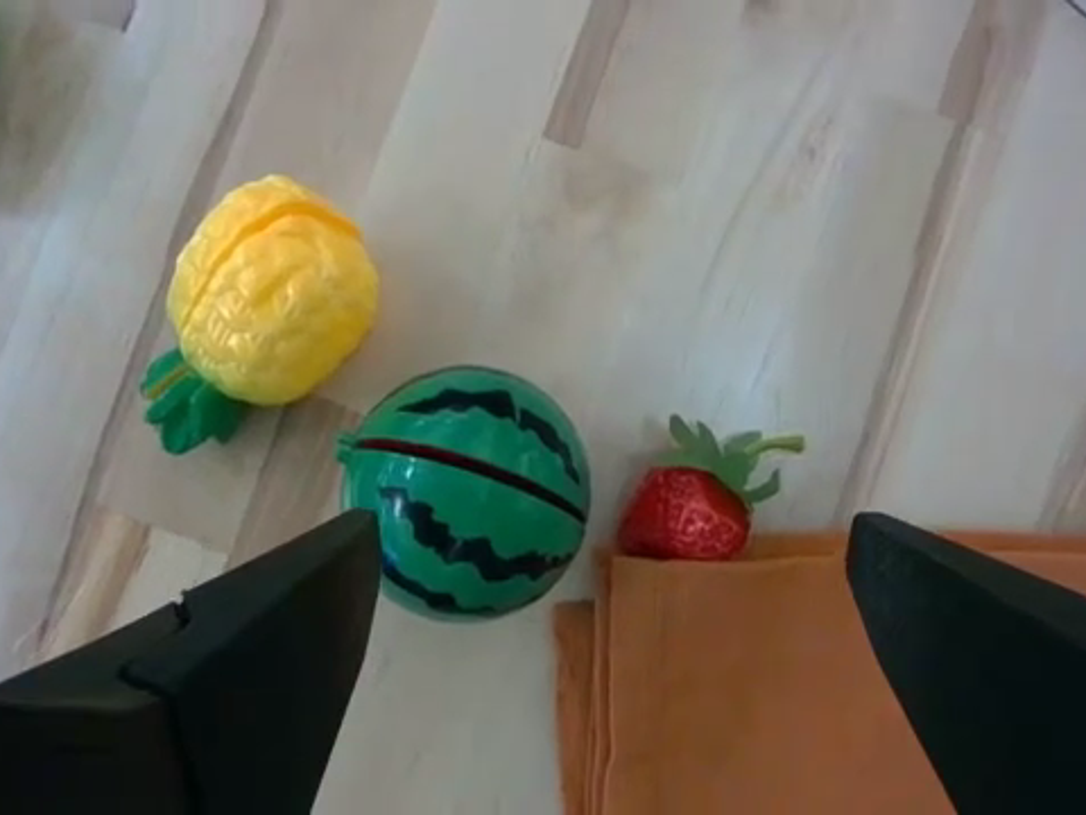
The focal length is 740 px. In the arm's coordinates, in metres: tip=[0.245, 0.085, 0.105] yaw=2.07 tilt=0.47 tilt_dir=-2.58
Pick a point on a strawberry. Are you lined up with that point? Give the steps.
Strawberry: at (693, 510)
Going straight down, the gripper lands at: (598, 523)
Error right in the picture ≈ 0.024 m
Error up in the picture ≈ 0.004 m
Picture right, in the arm's axes = (cos(yaw), sin(yaw)) = (cos(2.07), sin(2.07)) = (-0.479, 0.878)
Picture up, in the arm's axes = (-sin(yaw), cos(yaw)) = (-0.878, -0.479)
Move = error right × picture right + error up × picture up = 0.024 × (-0.479, 0.878) + 0.004 × (-0.878, -0.479) = (-0.015, 0.019) m
New position = tip + move = (0.245, 0.085) + (-0.015, 0.019) = (0.230, 0.104) m
Length of the move = √((-0.015)² + 0.019²) = 0.024 m
Lined up (within 0.02 m)? 0.024 ≥ 0.02, so no
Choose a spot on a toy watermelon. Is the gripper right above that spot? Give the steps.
Toy watermelon: at (471, 492)
Going straight down, the gripper lands at: (598, 523)
Error right in the picture ≈ -0.029 m
Error up in the picture ≈ 0.008 m
Picture right, in the arm's axes = (cos(yaw), sin(yaw)) = (cos(2.07), sin(2.07)) = (-0.479, 0.878)
Picture up, in the arm's axes = (-sin(yaw), cos(yaw)) = (-0.878, -0.479)
Move = error right × picture right + error up × picture up = -0.029 × (-0.479, 0.878) + 0.008 × (-0.878, -0.479) = (0.007, -0.029) m
New position = tip + move = (0.245, 0.085) + (0.007, -0.029) = (0.252, 0.056) m
Length of the move = √(0.007² + (-0.029)²) = 0.030 m
Lined up (within 0.02 m)? 0.030 ≥ 0.02, so no
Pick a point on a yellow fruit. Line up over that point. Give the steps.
Yellow fruit: at (270, 288)
Going straight down, the gripper lands at: (598, 523)
Error right in the picture ≈ -0.079 m
Error up in the picture ≈ 0.057 m
Picture right, in the arm's axes = (cos(yaw), sin(yaw)) = (cos(2.07), sin(2.07)) = (-0.479, 0.878)
Picture up, in the arm's axes = (-sin(yaw), cos(yaw)) = (-0.878, -0.479)
Move = error right × picture right + error up × picture up = -0.079 × (-0.479, 0.878) + 0.057 × (-0.878, -0.479) = (-0.012, -0.097) m
New position = tip + move = (0.245, 0.085) + (-0.012, -0.097) = (0.233, -0.012) m
Length of the move = √((-0.012)² + (-0.097)²) = 0.098 m
Lined up before the move (within 0.02 m)? 0.098 ≥ 0.02, so no
